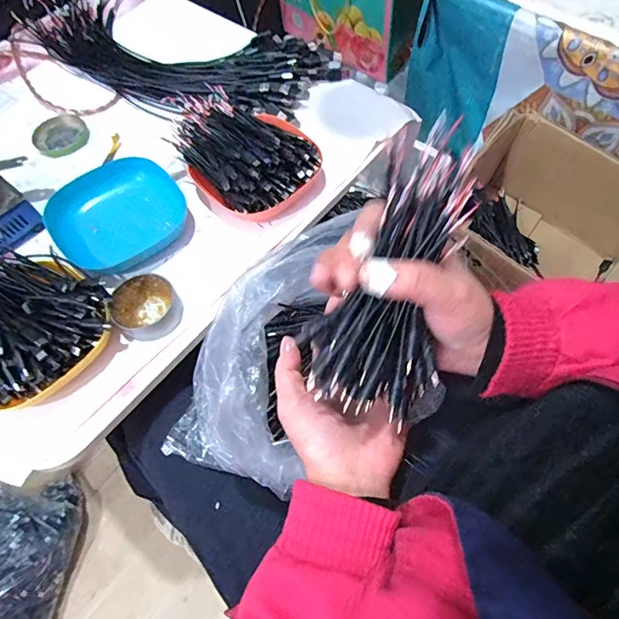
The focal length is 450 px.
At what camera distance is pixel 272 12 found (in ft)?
3.595

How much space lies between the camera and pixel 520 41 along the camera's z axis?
67.0 cm

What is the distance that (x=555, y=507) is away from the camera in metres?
0.198

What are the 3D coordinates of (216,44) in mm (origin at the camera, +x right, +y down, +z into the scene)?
(-136, -401, 701)

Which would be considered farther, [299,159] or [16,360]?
[299,159]

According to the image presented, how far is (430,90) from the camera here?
84.6 centimetres

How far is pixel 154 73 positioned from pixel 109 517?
769mm

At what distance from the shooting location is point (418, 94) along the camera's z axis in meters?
0.868

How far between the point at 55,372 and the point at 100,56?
48.5 cm

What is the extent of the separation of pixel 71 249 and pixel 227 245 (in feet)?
0.538

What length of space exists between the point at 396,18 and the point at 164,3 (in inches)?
18.12

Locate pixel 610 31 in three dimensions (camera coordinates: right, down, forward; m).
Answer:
(0.430, -0.396, 0.612)

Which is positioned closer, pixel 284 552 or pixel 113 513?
pixel 284 552

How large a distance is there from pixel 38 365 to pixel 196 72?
1.408ft

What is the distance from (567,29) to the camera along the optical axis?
628 mm

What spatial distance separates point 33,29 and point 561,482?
881 mm

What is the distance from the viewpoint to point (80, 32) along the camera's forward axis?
2.267ft

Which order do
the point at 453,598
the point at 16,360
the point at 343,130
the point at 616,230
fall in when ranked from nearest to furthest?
the point at 453,598, the point at 16,360, the point at 343,130, the point at 616,230

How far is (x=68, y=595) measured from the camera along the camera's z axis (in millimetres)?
816

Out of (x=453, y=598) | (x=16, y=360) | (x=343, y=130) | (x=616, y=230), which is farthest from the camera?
(x=616, y=230)

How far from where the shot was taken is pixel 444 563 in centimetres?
21.3

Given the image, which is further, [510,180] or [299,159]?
[510,180]

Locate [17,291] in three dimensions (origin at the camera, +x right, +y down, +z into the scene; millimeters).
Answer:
(-268, -16, 441)
